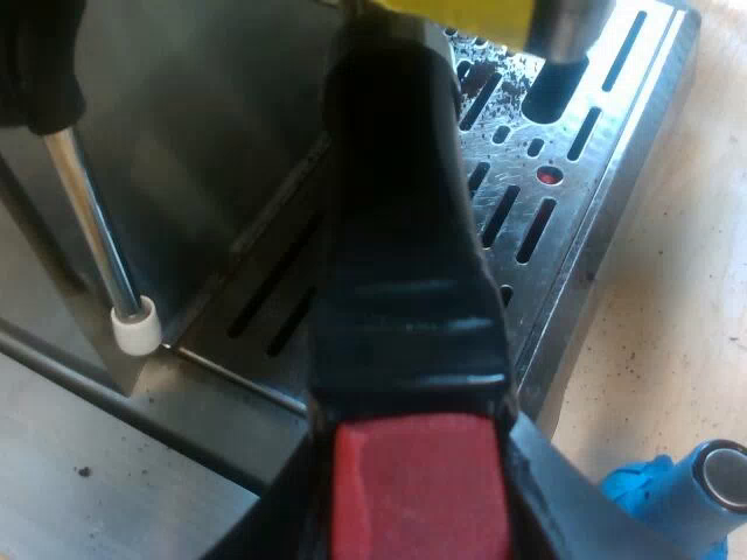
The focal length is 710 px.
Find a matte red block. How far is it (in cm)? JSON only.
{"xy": [420, 490], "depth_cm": 8.5}
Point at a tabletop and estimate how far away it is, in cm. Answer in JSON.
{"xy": [689, 292], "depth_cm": 33.9}
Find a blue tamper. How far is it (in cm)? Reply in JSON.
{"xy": [689, 484], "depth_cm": 22.0}
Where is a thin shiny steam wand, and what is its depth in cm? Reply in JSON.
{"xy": [88, 222], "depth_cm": 17.6}
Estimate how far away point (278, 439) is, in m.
0.235
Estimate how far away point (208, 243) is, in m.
0.253
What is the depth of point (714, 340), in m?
0.325
